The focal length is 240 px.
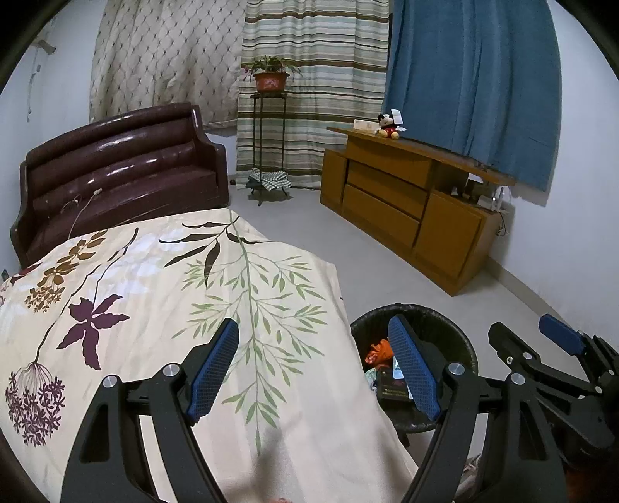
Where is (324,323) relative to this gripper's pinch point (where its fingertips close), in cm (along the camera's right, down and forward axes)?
(1.3, 3.3, 11.7)

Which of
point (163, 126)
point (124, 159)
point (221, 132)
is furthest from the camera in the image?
point (221, 132)

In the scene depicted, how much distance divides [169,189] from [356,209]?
1.369 metres

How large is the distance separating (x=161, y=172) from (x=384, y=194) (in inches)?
70.12

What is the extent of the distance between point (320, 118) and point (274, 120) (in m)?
0.419

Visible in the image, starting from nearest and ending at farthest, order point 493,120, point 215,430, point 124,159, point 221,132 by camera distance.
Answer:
point 215,430 → point 493,120 → point 124,159 → point 221,132

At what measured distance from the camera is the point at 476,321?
1.011 meters

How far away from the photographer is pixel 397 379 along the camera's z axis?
0.382 meters

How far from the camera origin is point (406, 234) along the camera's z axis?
1335mm

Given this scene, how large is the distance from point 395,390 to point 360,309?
2.400ft

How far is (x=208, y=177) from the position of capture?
163.2cm

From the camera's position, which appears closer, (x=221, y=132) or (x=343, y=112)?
(x=343, y=112)

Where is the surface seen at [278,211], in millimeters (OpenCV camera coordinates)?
(-280, -389, 1872)

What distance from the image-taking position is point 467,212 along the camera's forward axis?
37.29 inches

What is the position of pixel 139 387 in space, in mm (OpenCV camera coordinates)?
(-65, 47, 61)

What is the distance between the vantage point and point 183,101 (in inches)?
65.29

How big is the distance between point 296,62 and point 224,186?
4.443 feet

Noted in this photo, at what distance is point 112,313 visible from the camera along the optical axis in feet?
0.709

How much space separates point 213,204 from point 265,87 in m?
1.035

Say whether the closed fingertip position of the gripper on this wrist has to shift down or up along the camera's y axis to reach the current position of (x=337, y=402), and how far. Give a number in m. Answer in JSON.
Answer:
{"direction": "down", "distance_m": 0.088}

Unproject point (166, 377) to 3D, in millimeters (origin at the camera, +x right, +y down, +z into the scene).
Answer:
(-51, 41, 64)

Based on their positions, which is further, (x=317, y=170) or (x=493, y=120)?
(x=317, y=170)

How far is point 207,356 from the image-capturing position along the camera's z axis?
8.0 cm

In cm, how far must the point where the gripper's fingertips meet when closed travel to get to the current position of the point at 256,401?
10.7

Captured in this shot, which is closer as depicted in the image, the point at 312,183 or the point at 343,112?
the point at 343,112

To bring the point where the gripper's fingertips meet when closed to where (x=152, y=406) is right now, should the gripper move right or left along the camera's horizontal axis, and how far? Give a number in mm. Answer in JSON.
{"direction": "left", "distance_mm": 49}

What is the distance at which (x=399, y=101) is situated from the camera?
58.62 inches
